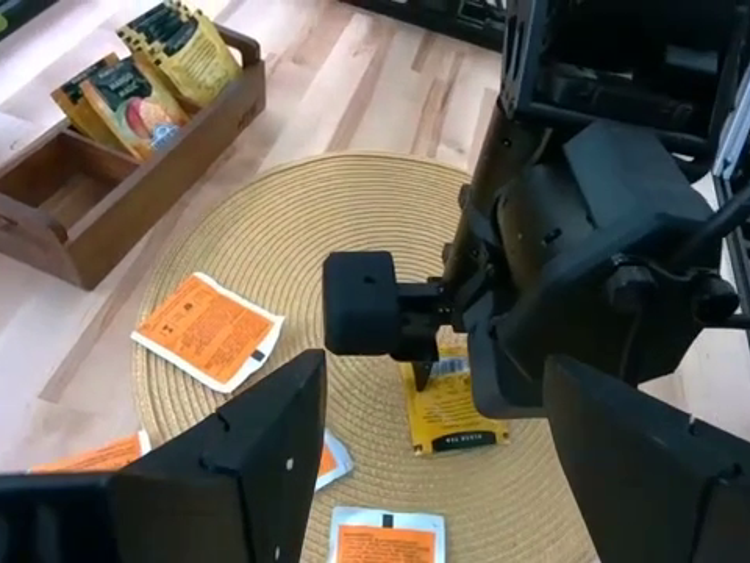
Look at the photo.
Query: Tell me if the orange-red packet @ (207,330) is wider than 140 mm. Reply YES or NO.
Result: NO
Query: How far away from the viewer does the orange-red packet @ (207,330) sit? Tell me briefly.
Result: Somewhere near 336 mm.
